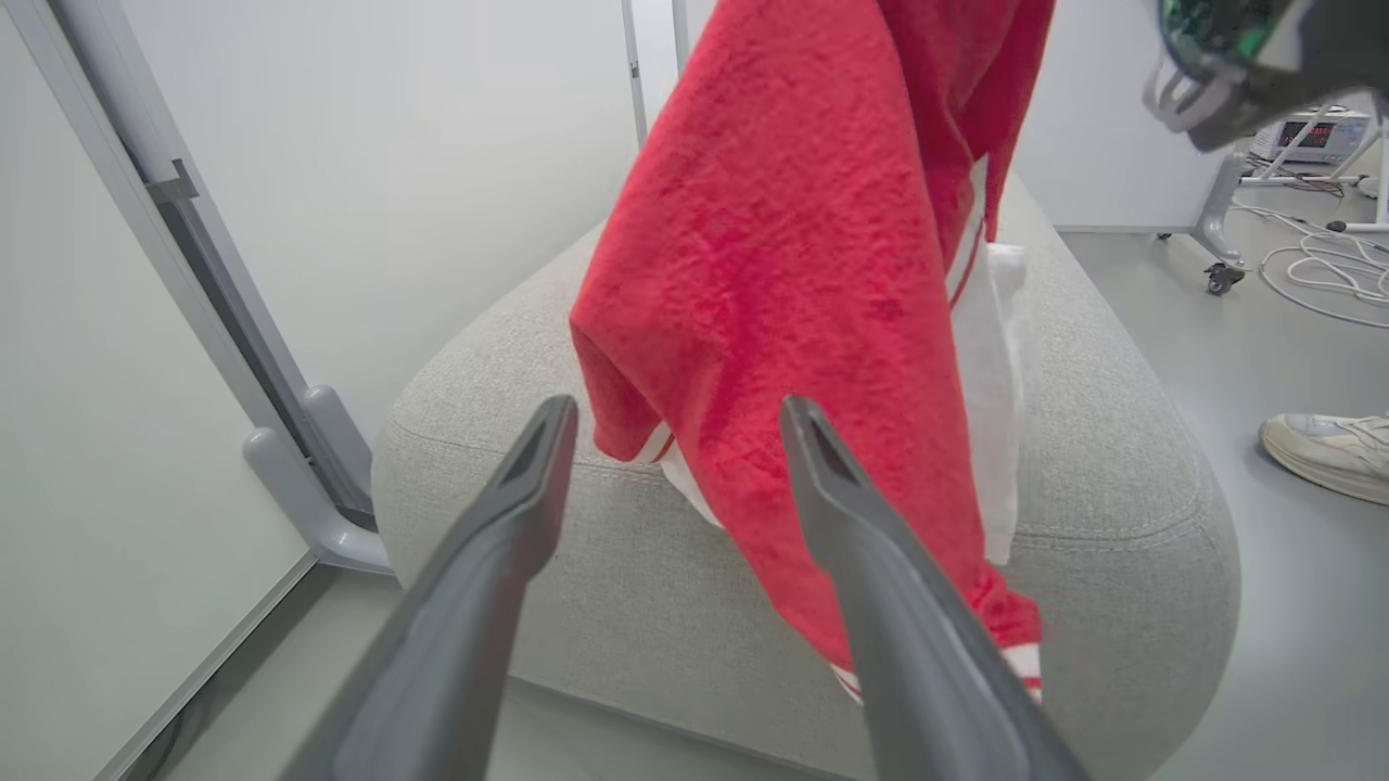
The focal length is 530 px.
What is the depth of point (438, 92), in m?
0.738
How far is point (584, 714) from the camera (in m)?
0.508
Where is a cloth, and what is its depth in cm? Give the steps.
Pixel: (788, 247)
Edge pixels: (571, 328), (951, 335)
Span in pixels = √((951 - 571)² + (335 - 328)²) = 380 px
Actual span ≈ 11.7 cm
Distance = focal length · actual span / span in pixels = 530 · 11.7 / 380 = 16.3 cm
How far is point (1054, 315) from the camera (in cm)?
36.0
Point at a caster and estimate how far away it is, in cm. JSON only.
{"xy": [1227, 274], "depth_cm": 107.8}
